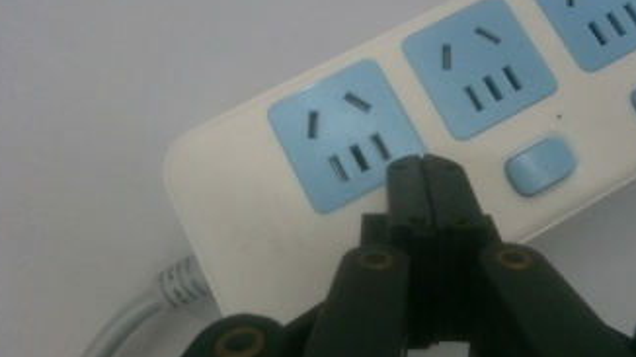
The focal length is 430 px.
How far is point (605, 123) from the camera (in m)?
0.117
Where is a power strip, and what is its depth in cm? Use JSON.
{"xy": [478, 92], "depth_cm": 11.8}
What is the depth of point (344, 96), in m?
0.118
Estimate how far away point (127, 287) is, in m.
0.137
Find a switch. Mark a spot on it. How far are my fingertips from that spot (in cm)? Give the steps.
Where the fingertips would meet: at (417, 186), depth: about 11.2 cm
Switch: at (539, 162), depth: about 11.3 cm
Ahead = object depth - fingertip depth = 11.3 - 11.2 = 0.1 cm
Right of the fingertips: about 3.3 cm
Down from the fingertips: about -0.6 cm
Distance = sqrt(ahead^2 + right^2 + down^2) = sqrt(0.1^2 + 3.3^2 + (-0.6)^2) = 3.4 cm
